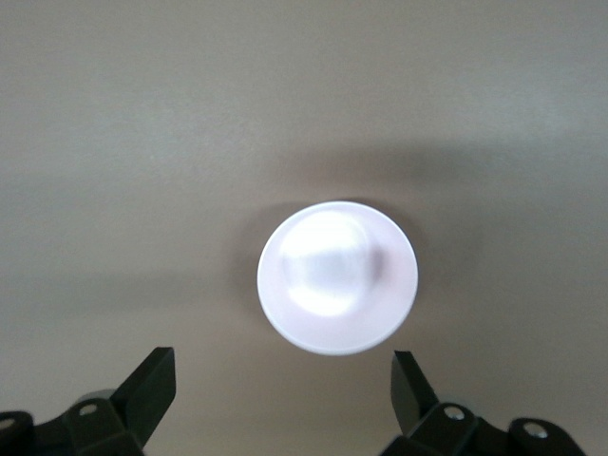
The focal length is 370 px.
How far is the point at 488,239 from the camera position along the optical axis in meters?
0.31

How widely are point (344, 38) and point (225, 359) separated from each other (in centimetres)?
27.9

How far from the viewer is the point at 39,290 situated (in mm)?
306

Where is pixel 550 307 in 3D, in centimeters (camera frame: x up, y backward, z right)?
(-6.6, -31.8, 21.2)

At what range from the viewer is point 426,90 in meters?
0.28

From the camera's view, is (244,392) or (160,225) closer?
(160,225)

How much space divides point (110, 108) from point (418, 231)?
261 millimetres

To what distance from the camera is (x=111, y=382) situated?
1.058 ft

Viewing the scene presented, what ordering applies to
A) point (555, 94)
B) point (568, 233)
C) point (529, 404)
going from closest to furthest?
point (555, 94), point (568, 233), point (529, 404)

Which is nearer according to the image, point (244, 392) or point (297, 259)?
point (297, 259)

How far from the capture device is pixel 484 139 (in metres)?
0.29

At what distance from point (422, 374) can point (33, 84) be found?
0.33 meters

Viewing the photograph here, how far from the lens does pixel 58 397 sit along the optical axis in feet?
1.06

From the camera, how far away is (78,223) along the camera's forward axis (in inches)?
11.66

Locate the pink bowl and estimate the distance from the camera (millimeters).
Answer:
(337, 277), 305 millimeters

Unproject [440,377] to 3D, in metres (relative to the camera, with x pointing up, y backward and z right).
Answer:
(-0.131, -0.329, 0.120)

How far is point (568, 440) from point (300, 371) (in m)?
0.25

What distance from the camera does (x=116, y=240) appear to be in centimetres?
29.9
